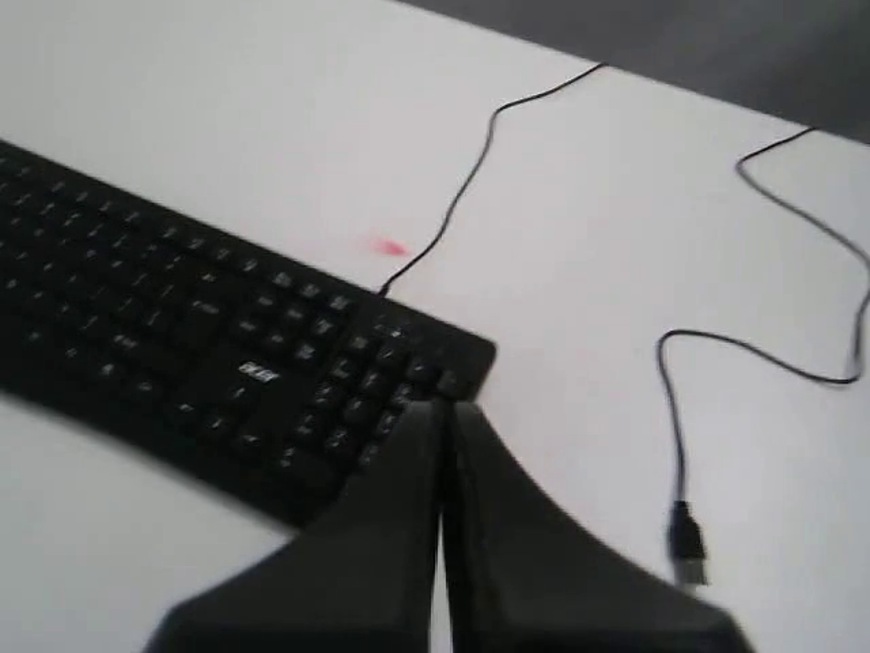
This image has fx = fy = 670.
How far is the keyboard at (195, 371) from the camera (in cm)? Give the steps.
Physical size: about 14.1 cm
Opposite edges: (159, 459), (250, 243)
Size in pixels = sqrt((250 - 159)^2 + (459 - 243)^2) = 234 px
Distance from the camera = focal length * physical size / size in pixels = 670 * 14.1 / 234 = 40.4 cm
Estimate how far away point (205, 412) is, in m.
0.352
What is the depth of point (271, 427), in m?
0.349
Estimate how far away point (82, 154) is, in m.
0.489
